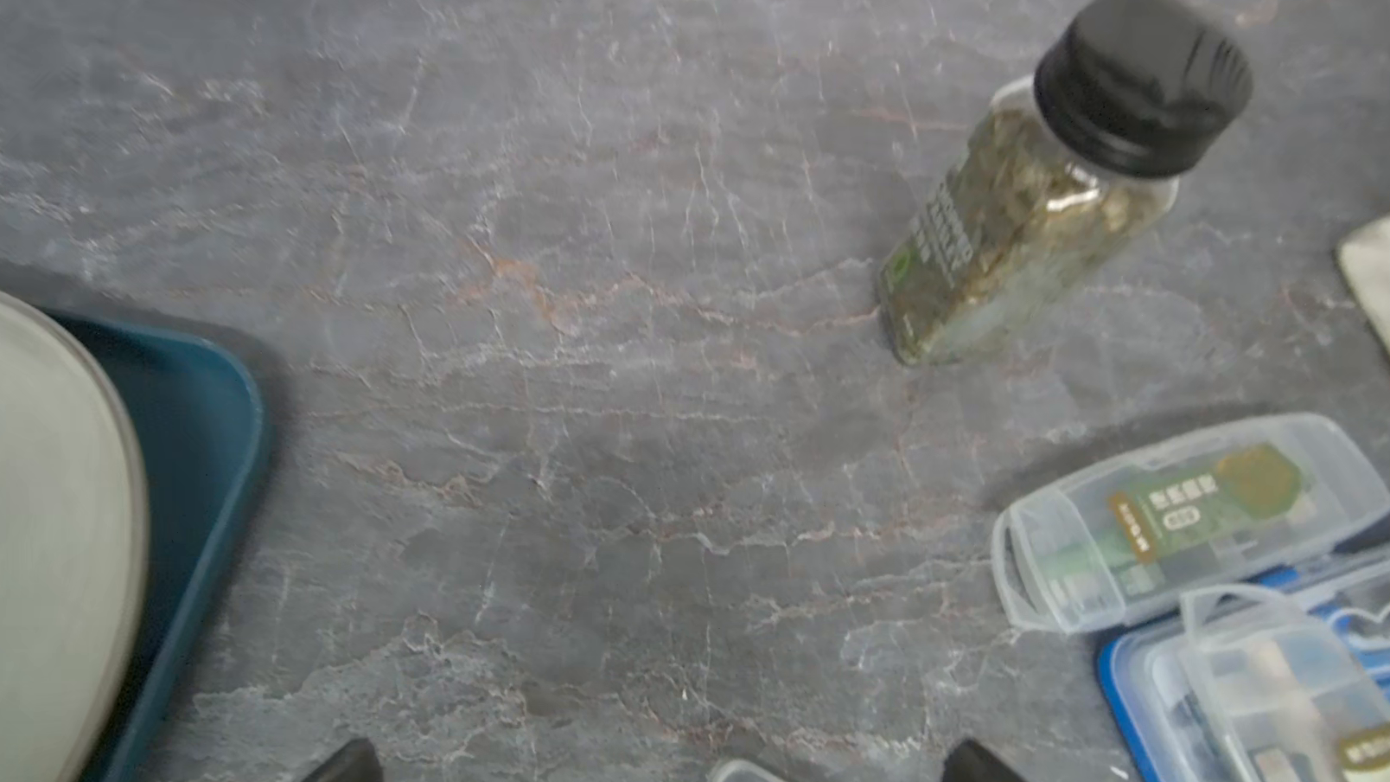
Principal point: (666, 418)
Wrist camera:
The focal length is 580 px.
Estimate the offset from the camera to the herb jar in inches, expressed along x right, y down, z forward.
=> (3.8, -2.5, 5.2)
